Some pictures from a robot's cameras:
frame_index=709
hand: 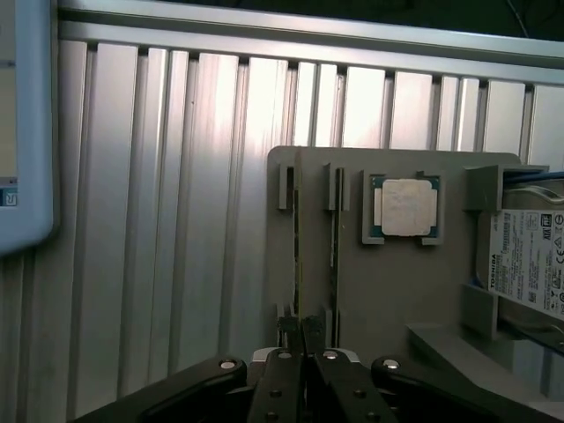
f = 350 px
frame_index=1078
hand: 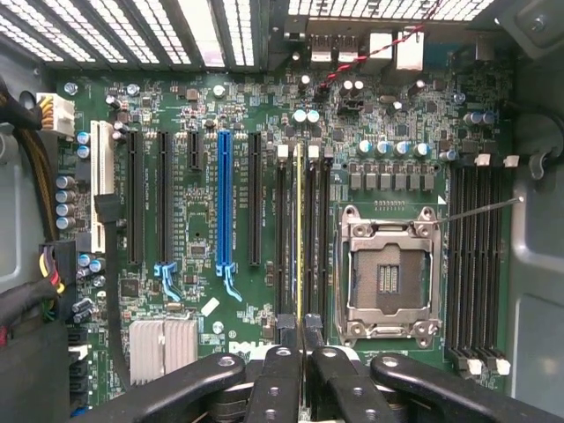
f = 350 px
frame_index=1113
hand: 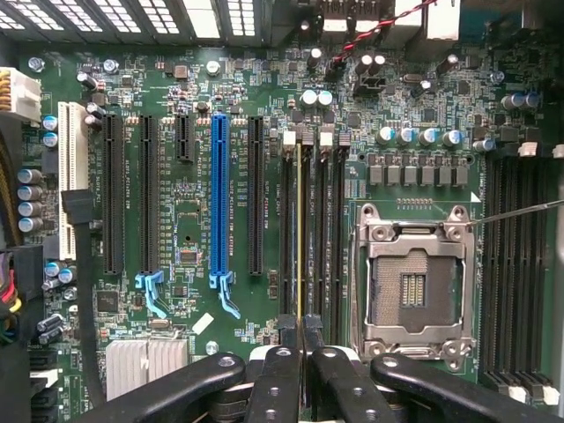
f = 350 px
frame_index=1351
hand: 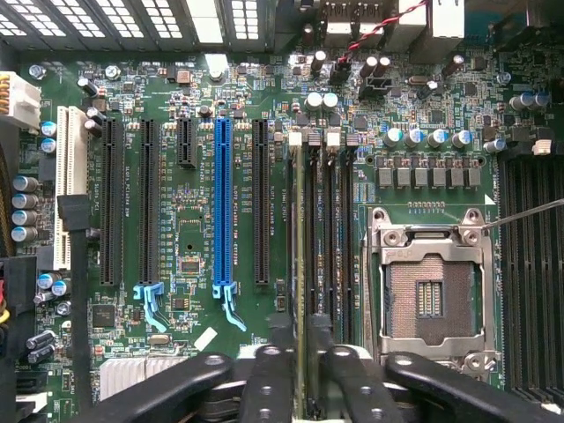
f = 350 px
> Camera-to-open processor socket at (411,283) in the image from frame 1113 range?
roughly 211 mm
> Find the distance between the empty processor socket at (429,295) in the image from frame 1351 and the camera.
roughly 198 mm
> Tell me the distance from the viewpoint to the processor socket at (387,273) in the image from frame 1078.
roughly 249 mm
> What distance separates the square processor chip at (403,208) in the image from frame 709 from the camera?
roughly 264 mm
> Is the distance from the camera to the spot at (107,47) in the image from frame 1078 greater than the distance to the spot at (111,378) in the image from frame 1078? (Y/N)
N
